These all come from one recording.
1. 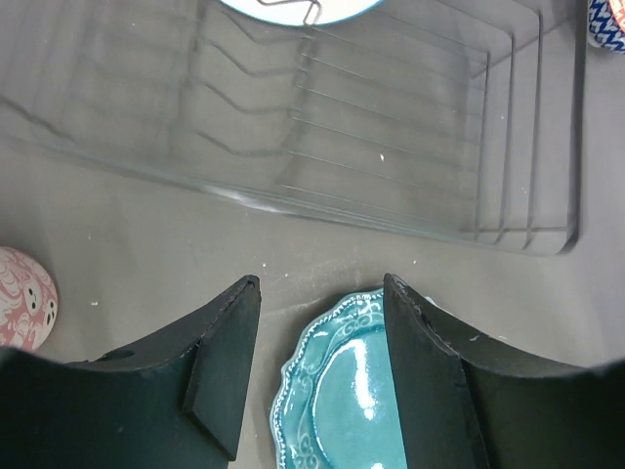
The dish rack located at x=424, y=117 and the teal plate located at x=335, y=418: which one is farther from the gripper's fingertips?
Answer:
dish rack
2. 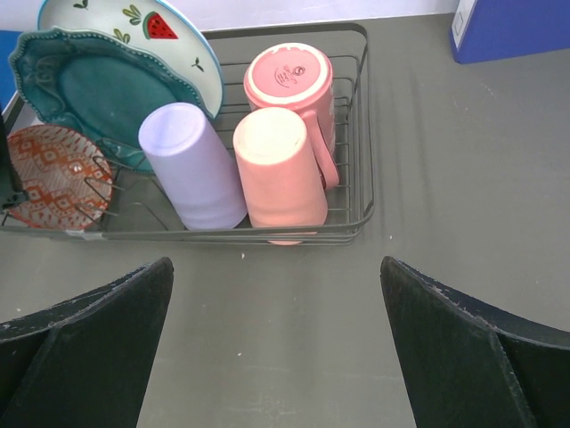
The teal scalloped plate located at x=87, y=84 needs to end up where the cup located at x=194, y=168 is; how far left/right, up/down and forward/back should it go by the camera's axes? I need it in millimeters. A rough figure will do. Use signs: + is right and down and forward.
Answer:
123, 94, -49
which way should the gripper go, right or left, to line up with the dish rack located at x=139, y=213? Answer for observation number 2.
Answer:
left
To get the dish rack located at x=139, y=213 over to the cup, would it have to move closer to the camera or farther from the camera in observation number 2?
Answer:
closer
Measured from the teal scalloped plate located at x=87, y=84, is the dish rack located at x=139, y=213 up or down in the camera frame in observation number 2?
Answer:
down
